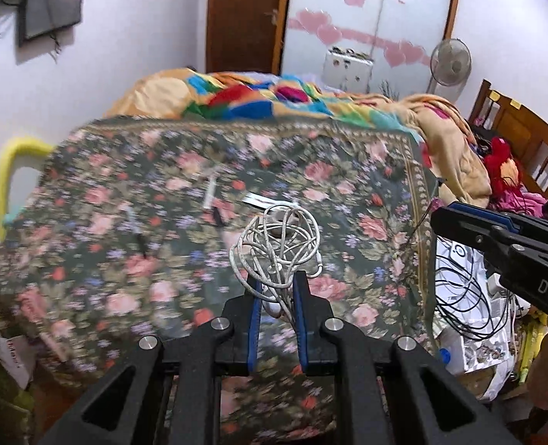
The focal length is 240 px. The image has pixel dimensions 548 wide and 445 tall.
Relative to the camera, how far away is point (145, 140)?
482mm

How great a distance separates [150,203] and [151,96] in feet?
1.331

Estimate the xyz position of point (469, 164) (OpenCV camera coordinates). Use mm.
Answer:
(661, -196, 582)

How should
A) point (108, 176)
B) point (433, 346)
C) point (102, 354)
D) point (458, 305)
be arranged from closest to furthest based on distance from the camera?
point (102, 354), point (433, 346), point (458, 305), point (108, 176)

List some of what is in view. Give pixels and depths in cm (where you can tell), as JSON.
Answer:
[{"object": "tangled white cable", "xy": [278, 241]}, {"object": "floral cloth", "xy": [131, 187], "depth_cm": 42.2}]

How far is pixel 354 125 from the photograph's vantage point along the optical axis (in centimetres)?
50.9

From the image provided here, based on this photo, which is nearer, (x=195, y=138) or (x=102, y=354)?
(x=102, y=354)

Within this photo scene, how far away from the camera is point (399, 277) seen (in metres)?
0.355

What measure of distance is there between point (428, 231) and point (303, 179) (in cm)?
26.2

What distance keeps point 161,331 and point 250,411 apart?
157 mm

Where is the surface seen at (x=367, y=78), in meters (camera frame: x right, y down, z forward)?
(0.670, -1.044, 1.388)

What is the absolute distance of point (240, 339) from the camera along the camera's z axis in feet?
0.254

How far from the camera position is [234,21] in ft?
6.102

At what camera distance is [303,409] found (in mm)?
233

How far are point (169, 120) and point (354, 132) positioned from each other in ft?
1.496

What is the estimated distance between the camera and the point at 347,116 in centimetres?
54.9

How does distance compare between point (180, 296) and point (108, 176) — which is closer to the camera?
point (180, 296)

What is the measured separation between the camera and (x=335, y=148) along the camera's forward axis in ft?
1.575
